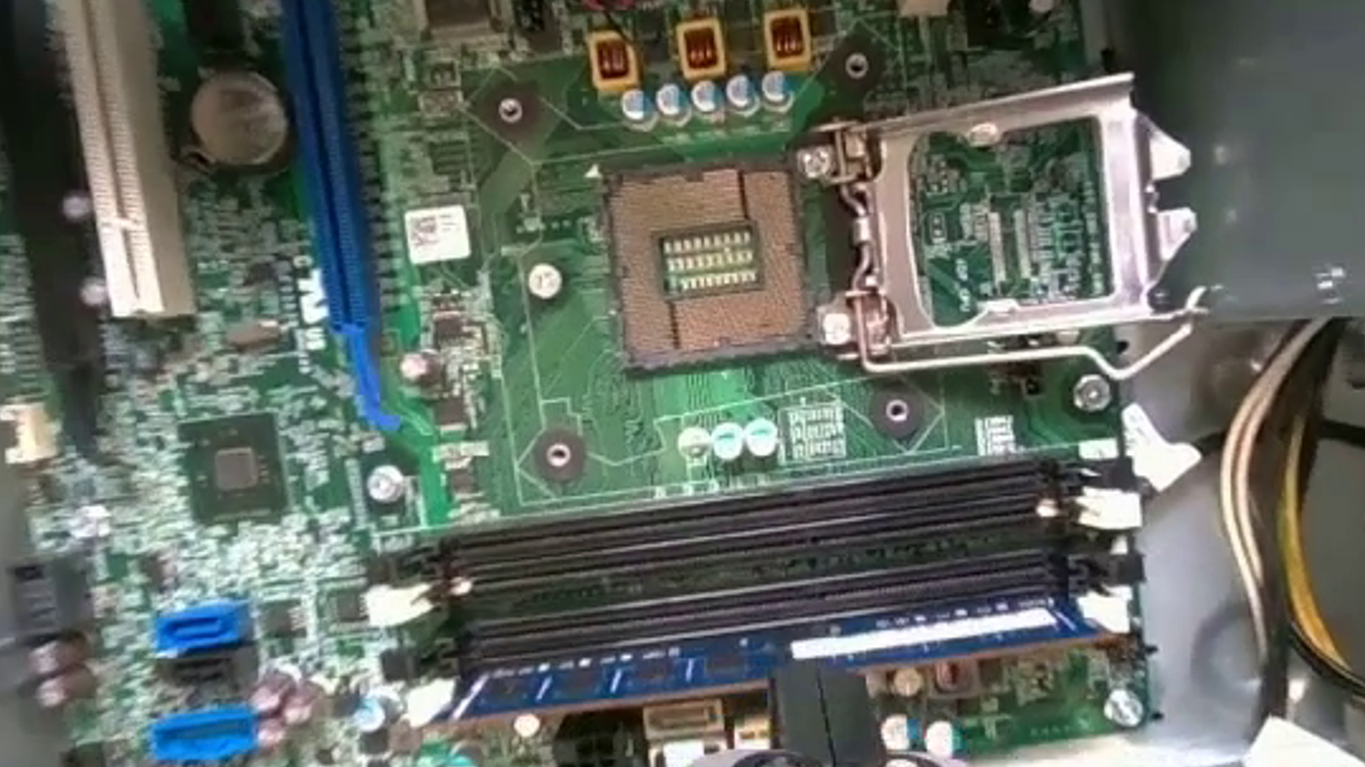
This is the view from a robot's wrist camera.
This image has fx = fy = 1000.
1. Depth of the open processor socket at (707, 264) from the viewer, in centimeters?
21.7 cm
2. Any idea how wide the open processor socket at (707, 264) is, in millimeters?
40 mm
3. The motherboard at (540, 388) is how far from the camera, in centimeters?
22.0 cm
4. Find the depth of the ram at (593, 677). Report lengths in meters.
0.209 m
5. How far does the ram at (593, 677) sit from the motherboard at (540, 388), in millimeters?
63 mm
